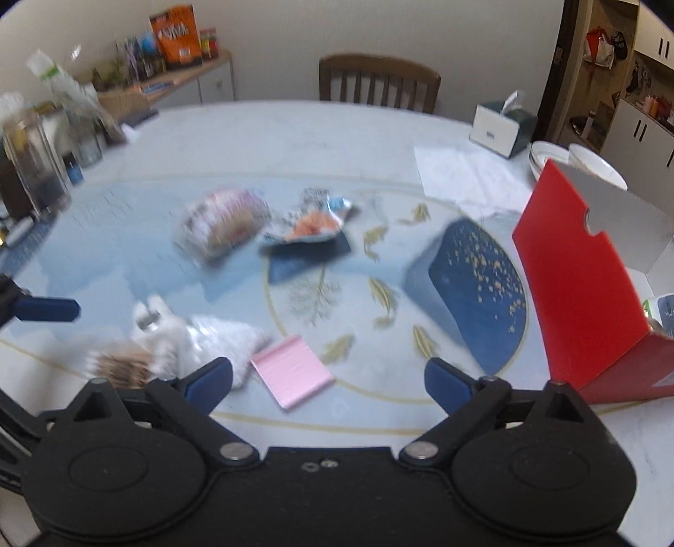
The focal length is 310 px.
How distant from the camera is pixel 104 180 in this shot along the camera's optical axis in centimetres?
38.1

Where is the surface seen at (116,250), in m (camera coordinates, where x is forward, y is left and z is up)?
(0.280, 0.233, 0.039)

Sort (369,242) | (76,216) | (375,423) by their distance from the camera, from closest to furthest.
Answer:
(375,423), (369,242), (76,216)

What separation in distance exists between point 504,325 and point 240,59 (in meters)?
1.283

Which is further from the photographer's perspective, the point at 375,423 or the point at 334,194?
the point at 334,194

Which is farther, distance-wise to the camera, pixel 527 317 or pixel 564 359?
pixel 527 317

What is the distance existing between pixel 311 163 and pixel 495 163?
11.65 inches

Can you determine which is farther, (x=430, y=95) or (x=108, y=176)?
(x=430, y=95)

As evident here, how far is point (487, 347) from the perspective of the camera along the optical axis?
0.226 m

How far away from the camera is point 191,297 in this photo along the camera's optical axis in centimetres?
24.7

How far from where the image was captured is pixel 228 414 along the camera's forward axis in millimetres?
187

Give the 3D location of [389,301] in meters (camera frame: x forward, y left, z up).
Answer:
(0.253, -0.047, -0.011)

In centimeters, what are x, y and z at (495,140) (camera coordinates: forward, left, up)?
(44.9, -28.6, 25.6)

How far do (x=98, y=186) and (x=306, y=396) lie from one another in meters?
0.448

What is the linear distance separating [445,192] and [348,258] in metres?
0.174

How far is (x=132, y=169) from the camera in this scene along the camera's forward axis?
39.6 centimetres

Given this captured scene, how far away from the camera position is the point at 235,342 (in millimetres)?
202

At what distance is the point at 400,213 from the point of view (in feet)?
1.074

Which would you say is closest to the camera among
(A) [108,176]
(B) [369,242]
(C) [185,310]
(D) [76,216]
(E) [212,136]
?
(C) [185,310]

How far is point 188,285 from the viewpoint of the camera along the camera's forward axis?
0.255 m

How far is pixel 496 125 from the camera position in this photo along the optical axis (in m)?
0.430

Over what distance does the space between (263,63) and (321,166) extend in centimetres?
96.5

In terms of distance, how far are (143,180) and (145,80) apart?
0.777 metres
